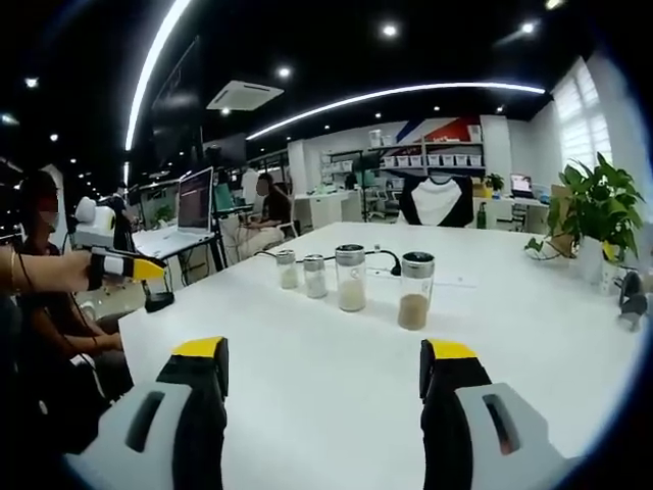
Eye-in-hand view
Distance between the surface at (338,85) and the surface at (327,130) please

about 2.47 m

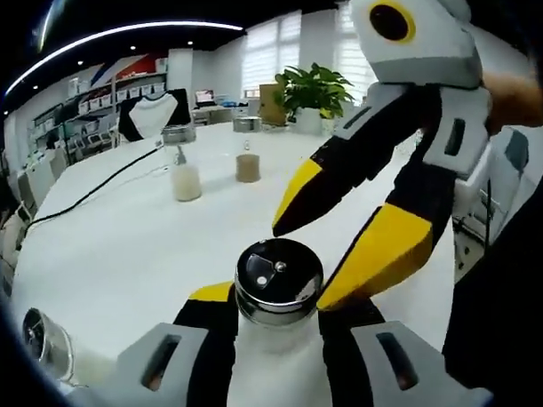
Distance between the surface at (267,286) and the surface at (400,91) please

about 0.13 m

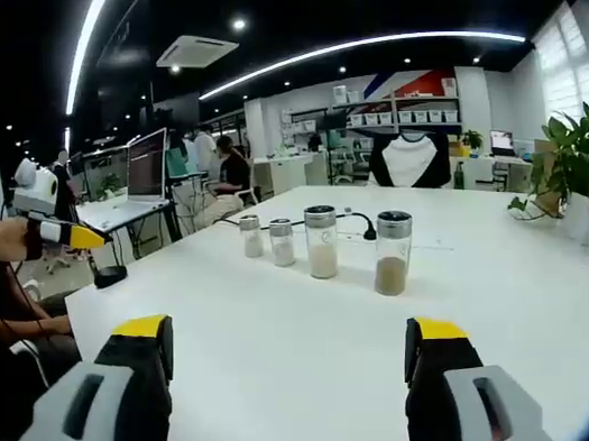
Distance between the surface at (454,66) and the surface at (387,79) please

about 1.61 m

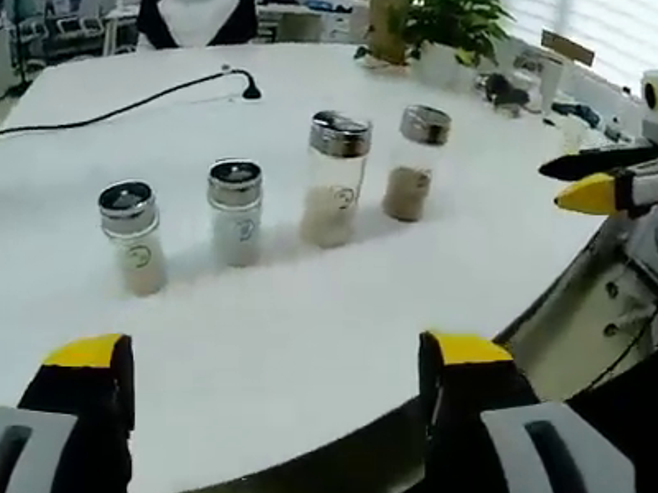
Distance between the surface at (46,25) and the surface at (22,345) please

about 4.80 m

